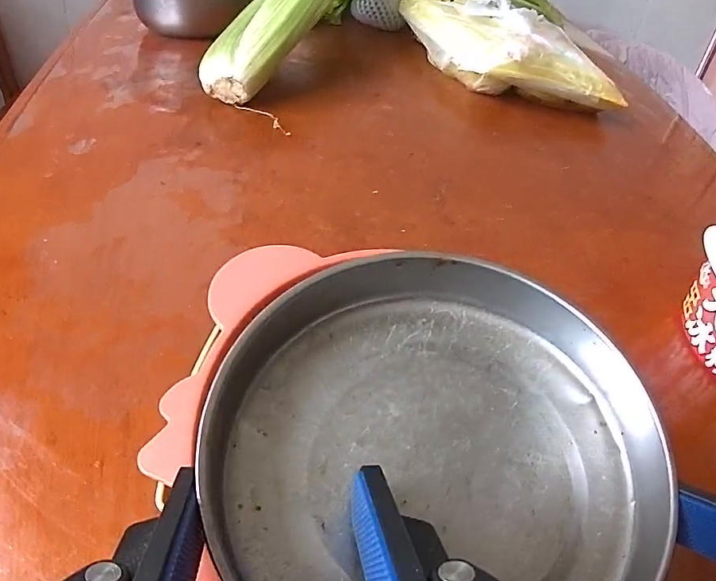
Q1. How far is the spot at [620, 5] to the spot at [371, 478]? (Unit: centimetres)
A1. ~155.8 centimetres

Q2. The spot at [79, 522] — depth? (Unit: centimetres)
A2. ~13.1 centimetres

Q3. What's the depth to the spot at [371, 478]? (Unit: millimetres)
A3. ~109 millimetres

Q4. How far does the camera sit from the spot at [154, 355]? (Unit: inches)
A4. ~7.1 inches

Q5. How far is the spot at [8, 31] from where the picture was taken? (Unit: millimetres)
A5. ~829 millimetres

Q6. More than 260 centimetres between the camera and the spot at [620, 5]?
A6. No

